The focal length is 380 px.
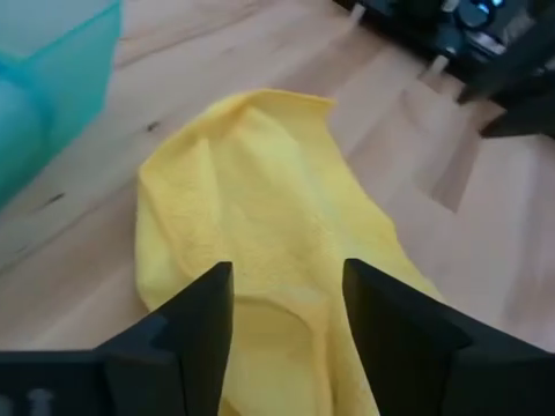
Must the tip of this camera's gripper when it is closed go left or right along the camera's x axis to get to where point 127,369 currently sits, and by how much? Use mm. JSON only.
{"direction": "left", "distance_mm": 18}

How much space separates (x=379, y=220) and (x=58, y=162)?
191 mm

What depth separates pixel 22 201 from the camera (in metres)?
0.168

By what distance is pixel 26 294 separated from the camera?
0.145 meters

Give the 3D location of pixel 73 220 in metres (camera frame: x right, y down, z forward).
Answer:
(-0.098, 0.006, 0.172)

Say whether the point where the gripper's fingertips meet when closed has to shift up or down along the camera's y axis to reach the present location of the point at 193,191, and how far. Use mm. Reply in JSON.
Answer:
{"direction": "up", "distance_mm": 29}

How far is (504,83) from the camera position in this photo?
0.155 meters

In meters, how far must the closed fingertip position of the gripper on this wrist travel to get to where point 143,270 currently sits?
0.083

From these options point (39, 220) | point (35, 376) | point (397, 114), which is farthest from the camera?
point (397, 114)

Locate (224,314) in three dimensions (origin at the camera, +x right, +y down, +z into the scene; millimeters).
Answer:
(-12, 24, 82)

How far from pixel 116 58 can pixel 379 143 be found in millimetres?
205

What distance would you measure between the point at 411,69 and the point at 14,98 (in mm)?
371

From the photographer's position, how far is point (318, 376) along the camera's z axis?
0.538ft

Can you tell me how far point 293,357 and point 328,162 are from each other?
0.144 meters

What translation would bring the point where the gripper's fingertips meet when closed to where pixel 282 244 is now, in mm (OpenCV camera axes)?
(0, 0, 96)

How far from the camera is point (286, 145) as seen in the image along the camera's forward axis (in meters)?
0.252

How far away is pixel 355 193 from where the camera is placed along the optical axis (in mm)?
253

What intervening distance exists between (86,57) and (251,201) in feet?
0.367

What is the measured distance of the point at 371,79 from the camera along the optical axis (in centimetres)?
36.0

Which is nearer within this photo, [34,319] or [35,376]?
[35,376]

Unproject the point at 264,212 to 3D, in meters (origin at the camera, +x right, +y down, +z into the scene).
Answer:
(-0.008, 0.002, 0.216)

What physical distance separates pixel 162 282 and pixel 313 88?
0.716ft

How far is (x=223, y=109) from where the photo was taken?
0.246 meters

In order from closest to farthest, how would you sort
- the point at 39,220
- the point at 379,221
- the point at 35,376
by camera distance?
the point at 35,376 < the point at 39,220 < the point at 379,221

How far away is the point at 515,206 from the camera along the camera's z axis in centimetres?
31.1

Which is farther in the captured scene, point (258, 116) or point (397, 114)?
point (397, 114)

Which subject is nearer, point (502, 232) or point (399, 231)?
point (399, 231)
